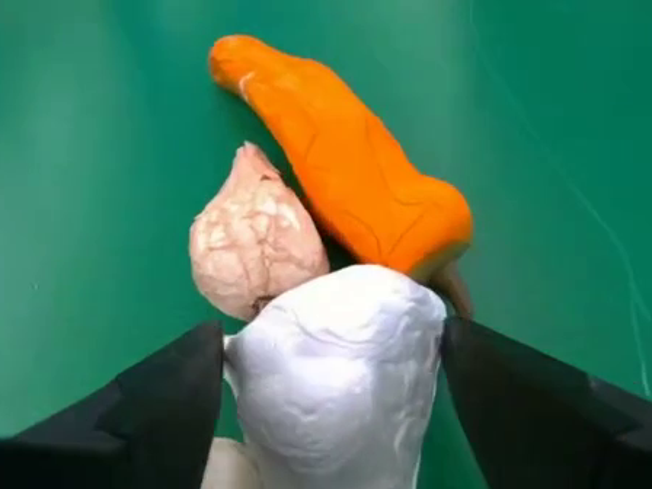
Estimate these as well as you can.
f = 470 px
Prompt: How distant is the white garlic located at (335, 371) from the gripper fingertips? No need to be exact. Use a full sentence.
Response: The gap from the gripper tips to the white garlic located at (335, 371) is around 2 cm.

